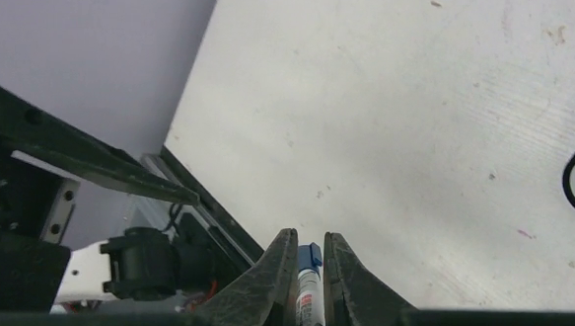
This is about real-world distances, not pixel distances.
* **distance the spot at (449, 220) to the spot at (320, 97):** 8.7 inches
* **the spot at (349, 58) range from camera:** 19.7 inches
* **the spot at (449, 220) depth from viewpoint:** 15.2 inches
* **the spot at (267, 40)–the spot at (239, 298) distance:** 22.2 inches
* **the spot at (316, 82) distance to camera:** 21.1 inches
